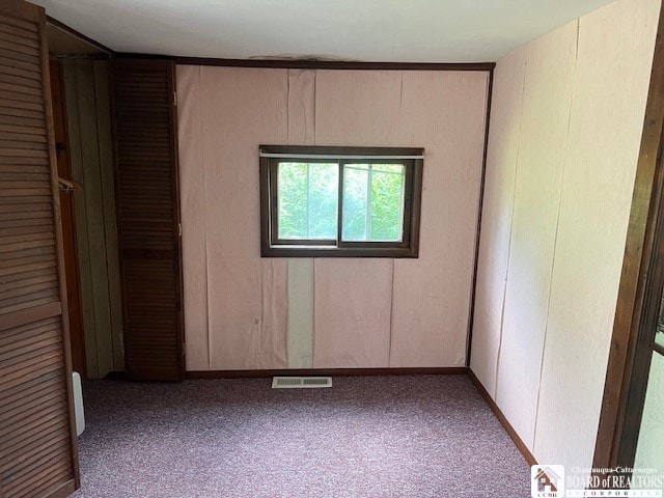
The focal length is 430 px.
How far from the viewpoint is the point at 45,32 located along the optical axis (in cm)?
164

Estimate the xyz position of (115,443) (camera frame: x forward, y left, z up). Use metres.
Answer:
(2.24, 1.12, -1.01)

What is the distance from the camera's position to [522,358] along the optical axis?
2232mm

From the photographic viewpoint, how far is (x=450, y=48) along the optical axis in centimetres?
229

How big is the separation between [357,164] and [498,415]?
1718mm

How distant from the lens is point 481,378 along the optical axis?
277cm

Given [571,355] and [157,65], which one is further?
[157,65]

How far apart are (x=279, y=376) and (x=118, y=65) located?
216cm

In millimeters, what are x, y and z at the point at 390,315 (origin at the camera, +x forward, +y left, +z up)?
(2914, -396, -452)

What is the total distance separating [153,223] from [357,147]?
4.41ft

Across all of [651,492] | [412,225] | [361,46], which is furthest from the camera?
[412,225]

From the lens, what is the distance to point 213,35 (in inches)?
82.4

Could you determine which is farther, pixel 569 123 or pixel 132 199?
pixel 132 199

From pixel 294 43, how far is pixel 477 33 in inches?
35.5

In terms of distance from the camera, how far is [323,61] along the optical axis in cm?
260

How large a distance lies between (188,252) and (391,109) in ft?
5.15

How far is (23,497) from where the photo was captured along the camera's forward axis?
1.68 meters

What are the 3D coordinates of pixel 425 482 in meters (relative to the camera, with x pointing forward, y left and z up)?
(1.98, -0.43, -1.07)

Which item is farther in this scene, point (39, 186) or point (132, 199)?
point (132, 199)

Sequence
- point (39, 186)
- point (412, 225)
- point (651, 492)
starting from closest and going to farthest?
point (651, 492) < point (39, 186) < point (412, 225)

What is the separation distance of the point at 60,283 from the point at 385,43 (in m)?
1.87

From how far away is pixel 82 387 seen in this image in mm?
2777

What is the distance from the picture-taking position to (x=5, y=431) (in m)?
1.59
